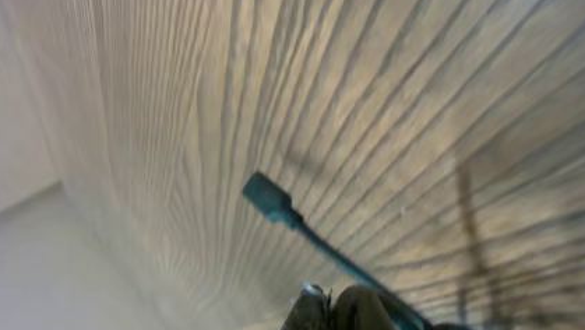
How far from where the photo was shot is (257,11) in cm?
16.4

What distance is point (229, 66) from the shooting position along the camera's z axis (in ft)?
0.654

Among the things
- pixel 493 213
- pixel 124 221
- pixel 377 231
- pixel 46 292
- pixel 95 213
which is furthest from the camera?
pixel 46 292

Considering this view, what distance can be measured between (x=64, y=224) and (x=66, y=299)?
131 mm

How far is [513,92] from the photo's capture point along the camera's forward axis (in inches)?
4.11

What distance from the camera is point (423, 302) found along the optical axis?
18.6 cm

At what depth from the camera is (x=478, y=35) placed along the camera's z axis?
10.3 cm

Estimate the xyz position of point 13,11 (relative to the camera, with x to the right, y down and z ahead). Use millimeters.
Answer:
(-256, -143, 448)

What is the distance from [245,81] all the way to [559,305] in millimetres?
144

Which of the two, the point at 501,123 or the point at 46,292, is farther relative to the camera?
the point at 46,292

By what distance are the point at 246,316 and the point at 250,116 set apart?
262mm

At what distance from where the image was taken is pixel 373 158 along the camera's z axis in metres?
0.160

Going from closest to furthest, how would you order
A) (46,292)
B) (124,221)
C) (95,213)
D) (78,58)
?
(78,58), (124,221), (95,213), (46,292)

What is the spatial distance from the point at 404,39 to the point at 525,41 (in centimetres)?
3.4

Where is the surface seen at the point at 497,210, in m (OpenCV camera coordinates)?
(0.061, 0.014, 0.129)

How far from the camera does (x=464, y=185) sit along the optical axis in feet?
0.437

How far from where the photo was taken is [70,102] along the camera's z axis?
479 millimetres

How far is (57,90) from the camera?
0.491 metres

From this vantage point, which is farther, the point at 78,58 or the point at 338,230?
the point at 78,58

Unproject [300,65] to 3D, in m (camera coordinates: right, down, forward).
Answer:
(0.004, -0.036, 0.162)

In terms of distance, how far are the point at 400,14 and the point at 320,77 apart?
45 mm

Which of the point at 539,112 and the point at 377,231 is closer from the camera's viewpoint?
the point at 539,112

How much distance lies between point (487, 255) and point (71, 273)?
33.77 inches
